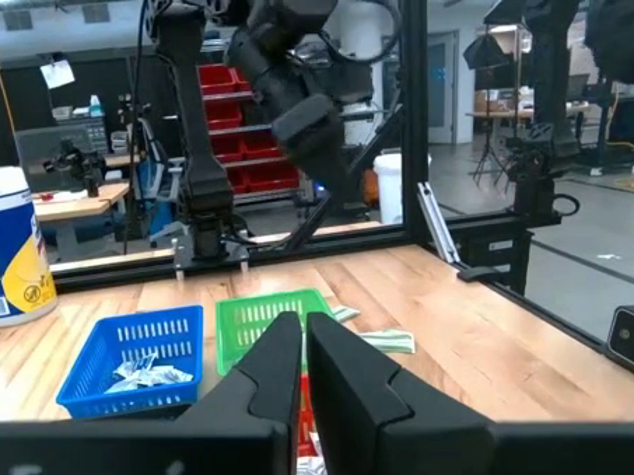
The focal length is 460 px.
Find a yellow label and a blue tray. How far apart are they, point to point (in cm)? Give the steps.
Yellow label: pixel (28, 285), depth ~ 60.5 cm
Blue tray: pixel (165, 331), depth ~ 47.9 cm
Offset in the image plane ~ 21.6 cm
Depth offset = 60.5 - 47.9 = 12.6 cm
Straight-line distance = sqrt(offset in the image plane**2 + depth offset**2) = sqrt(21.6**2 + 12.6**2) = 25.0 cm
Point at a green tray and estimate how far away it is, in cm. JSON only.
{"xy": [247, 314], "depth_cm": 49.1}
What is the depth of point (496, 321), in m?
0.502
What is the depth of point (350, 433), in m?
0.072
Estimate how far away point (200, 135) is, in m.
0.688
